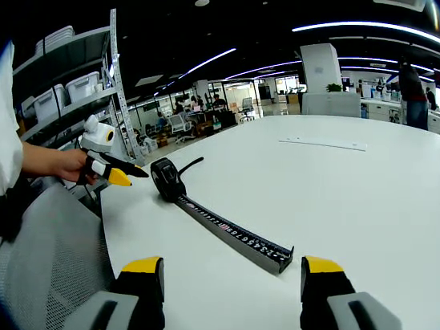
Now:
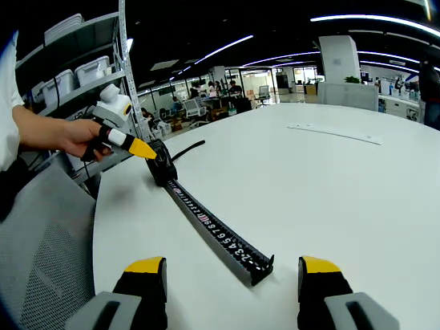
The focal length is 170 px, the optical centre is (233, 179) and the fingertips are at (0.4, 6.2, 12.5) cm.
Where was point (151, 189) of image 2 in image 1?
[162, 205]
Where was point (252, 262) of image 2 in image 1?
[276, 255]
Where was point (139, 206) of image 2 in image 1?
[151, 222]
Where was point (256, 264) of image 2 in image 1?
[280, 255]
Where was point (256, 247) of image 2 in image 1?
[277, 243]
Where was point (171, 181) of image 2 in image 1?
[181, 196]
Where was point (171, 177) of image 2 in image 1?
[181, 193]
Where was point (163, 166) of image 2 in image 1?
[173, 183]
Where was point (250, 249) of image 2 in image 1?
[272, 245]
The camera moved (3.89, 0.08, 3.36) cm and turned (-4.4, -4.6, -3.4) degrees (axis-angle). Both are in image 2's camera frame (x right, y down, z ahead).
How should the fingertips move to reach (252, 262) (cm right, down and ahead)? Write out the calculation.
Same point in image 1: (276, 255)
Lens distortion: too large to triangulate
Estimated depth: about 13.1 cm
Right of the camera: about 1.5 cm
Down from the camera: about 7.0 cm
Offset = (right, down, depth) - fingertips = (1.5, 7.0, 13.1) - (0.4, 6.2, 12.5) = (1.1, 0.8, 0.6) cm
Between the fingers? maybe
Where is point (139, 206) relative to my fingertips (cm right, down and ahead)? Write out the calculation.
Same point in image 1: (151, 222)
Lens distortion: too large to triangulate
Estimated depth: about 26.8 cm
Right of the camera: about -17.0 cm
Down from the camera: about 4.9 cm
Offset = (right, down, depth) - fingertips = (-17.0, 4.9, 26.8) - (0.4, 6.2, 12.5) = (-17.4, -1.3, 14.3) cm
Between the fingers? no
